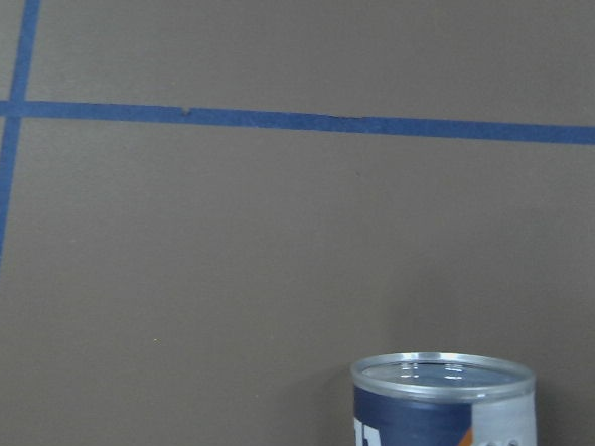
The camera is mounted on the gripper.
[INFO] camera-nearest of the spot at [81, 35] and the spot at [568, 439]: the spot at [568, 439]
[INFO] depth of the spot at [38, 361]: 262 mm
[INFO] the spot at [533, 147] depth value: 254 mm
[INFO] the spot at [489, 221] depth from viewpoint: 251 mm
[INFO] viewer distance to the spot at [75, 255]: 267 mm
